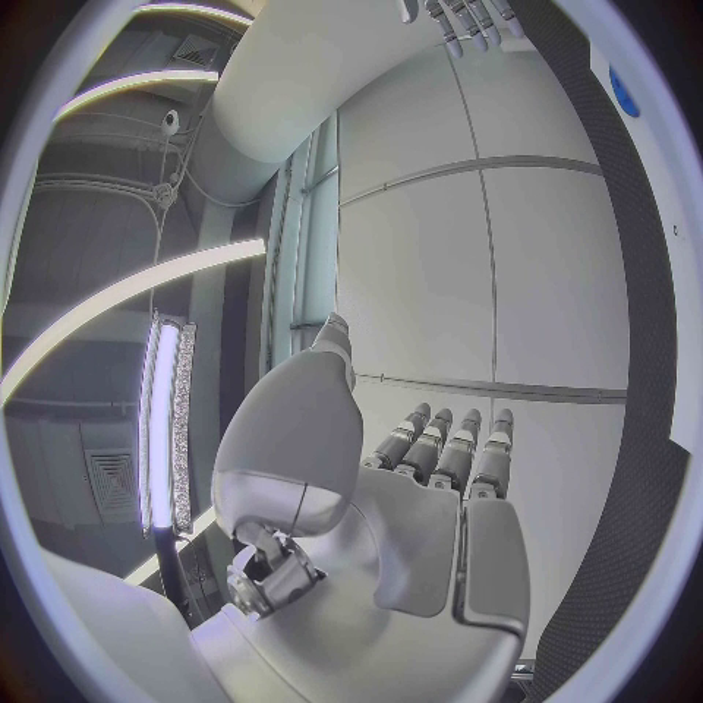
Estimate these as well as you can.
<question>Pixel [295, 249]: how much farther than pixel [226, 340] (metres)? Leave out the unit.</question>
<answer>0.3</answer>
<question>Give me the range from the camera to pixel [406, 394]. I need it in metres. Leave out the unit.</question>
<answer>1.0</answer>
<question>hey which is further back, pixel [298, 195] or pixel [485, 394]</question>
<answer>pixel [298, 195]</answer>
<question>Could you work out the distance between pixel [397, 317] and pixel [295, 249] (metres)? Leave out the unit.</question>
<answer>1.5</answer>
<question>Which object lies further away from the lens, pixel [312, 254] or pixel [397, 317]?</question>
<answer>pixel [312, 254]</answer>
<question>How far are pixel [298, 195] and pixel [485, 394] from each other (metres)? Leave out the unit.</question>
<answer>2.2</answer>
